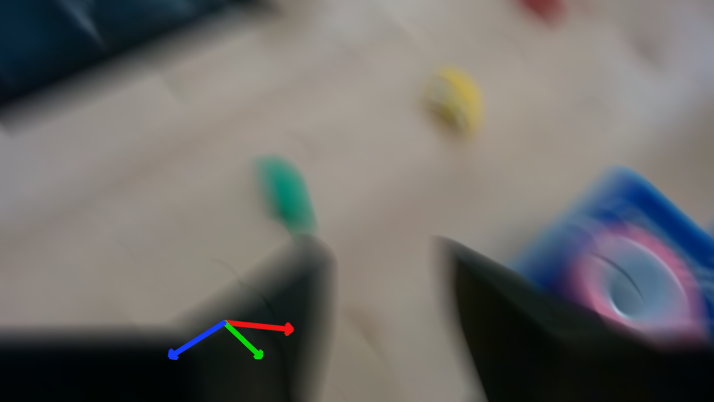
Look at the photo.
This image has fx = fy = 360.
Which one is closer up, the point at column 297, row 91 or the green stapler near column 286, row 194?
green stapler near column 286, row 194
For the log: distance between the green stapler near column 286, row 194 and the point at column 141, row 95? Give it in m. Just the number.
0.131
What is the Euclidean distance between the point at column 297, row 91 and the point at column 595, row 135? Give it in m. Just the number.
0.229
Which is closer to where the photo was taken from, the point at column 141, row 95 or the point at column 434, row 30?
point at column 141, row 95
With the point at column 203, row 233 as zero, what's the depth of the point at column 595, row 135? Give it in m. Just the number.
0.060
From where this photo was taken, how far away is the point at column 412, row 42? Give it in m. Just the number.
0.291
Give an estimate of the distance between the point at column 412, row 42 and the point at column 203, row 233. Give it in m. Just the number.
0.214
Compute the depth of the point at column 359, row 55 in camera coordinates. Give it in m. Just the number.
0.280
